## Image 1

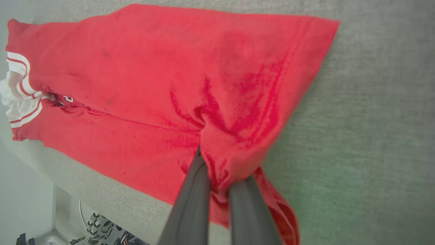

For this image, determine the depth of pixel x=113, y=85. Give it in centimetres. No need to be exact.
It's roughly 15 centimeters from the lens.
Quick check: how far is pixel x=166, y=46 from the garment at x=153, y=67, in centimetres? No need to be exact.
Roughly 2 centimeters in a straight line.
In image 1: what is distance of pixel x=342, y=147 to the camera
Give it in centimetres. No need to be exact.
It's 9 centimeters away.
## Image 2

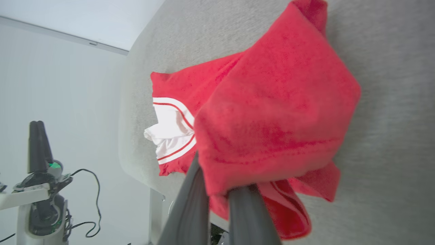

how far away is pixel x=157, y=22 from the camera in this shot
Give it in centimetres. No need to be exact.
That's 46 centimeters.
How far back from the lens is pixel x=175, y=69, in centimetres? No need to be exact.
Estimated at 32 centimeters.
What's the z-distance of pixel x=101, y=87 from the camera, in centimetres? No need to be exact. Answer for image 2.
Roughly 96 centimeters.
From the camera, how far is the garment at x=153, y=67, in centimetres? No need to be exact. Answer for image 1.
Depth: 12 centimeters.
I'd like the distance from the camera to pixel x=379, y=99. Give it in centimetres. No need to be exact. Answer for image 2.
Its depth is about 11 centimeters.
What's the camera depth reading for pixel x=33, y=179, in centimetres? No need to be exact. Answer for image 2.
Around 25 centimeters.
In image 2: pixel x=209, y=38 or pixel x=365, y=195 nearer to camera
Pixel x=365, y=195 is the nearer one.
